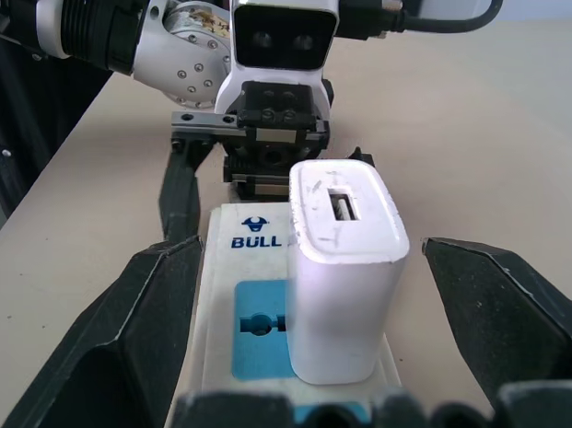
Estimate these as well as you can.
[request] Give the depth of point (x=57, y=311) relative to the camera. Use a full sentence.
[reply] The estimated depth of point (x=57, y=311) from the camera is 152 millimeters.
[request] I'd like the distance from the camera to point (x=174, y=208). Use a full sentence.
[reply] Point (x=174, y=208) has a depth from the camera of 149 millimeters.
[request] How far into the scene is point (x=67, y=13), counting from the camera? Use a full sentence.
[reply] The picture puts point (x=67, y=13) at a depth of 201 millimeters.
